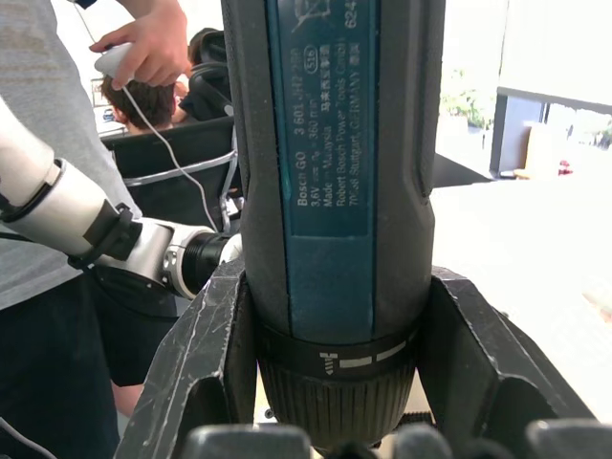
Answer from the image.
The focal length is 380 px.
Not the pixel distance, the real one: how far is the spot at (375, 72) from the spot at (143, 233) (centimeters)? Looks like 30.6 centimetres.
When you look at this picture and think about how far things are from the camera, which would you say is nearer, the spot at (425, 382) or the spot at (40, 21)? Pretty sure it's the spot at (425, 382).
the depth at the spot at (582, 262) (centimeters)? I'd estimate 46.4 centimetres.
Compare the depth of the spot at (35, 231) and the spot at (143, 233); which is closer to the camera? The spot at (35, 231), it seems.
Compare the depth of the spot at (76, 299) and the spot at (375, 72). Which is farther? The spot at (76, 299) is farther.
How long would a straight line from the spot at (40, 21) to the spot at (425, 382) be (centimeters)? Looks like 62.7 centimetres.
